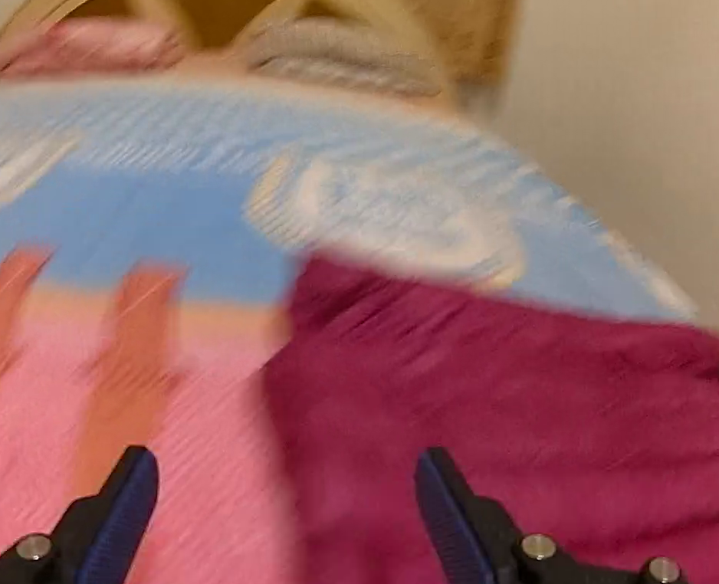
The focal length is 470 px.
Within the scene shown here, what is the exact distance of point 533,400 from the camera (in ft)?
0.949

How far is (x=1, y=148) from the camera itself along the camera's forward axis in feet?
1.697

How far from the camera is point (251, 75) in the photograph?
126.2 cm

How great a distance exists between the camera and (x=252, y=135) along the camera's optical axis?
725 millimetres

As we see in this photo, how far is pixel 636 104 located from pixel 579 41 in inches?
17.12

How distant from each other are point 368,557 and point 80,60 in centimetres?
129.2

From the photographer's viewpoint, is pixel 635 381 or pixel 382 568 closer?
pixel 382 568

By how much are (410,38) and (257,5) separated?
1.896ft

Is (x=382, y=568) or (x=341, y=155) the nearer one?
(x=382, y=568)

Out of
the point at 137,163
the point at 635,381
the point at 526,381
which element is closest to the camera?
the point at 526,381

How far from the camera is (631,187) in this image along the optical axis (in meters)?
1.620

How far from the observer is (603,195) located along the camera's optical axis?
1779mm

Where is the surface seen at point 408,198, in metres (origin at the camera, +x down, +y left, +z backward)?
(-0.129, -0.069, -0.638)

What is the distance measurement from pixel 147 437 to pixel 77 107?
2.595 feet

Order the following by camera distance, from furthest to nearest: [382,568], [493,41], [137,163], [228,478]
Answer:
1. [493,41]
2. [137,163]
3. [228,478]
4. [382,568]

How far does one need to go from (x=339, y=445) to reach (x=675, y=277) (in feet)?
5.506

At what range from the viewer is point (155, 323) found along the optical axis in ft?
1.005

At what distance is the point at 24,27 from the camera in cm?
120.3

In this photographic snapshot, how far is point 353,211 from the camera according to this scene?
21.75 inches

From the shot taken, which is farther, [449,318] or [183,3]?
[183,3]

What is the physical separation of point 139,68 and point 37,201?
0.850 m

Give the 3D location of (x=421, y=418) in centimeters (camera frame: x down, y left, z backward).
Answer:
(7.0, -3.7, -25.6)

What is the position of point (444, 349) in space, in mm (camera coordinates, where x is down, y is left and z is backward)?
(37, -57, -302)
